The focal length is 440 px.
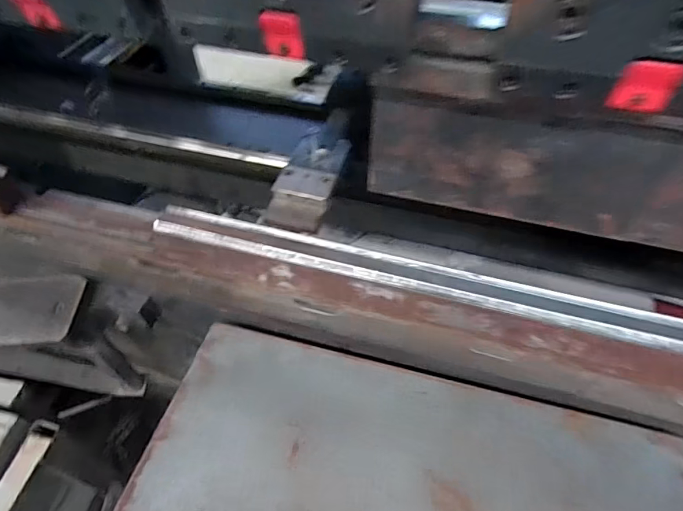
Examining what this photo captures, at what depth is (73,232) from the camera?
56.5 cm

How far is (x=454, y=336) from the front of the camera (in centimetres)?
47.2

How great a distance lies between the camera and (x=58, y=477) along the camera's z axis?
773 millimetres

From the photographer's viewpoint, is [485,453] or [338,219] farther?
[338,219]

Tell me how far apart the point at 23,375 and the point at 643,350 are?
86.1 centimetres

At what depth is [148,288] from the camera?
2.023ft

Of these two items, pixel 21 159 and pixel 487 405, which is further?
pixel 21 159

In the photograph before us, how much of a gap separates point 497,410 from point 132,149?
2.144 ft

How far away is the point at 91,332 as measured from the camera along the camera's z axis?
2.029 feet

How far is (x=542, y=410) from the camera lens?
496 mm

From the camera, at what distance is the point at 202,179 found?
769 mm

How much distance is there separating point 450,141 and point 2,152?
1.111 m

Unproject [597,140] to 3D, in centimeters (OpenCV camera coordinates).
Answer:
(16.2, -7.3, 28.1)

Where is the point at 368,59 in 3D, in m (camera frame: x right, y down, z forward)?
(0.016, -0.115, 0.261)

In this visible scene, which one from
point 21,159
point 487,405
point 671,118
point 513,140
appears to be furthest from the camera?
point 21,159

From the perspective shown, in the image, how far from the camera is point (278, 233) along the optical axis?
18.78 inches

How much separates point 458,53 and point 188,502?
1.516ft

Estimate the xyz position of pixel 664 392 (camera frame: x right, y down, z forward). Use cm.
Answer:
(30.7, 13.1, 42.2)

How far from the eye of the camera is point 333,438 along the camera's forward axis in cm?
47.8

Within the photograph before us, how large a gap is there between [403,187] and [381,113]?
6.6cm

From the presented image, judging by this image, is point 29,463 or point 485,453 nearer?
point 485,453

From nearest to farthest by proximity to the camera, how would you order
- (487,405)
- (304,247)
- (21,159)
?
(304,247) → (487,405) → (21,159)

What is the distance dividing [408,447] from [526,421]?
0.134m
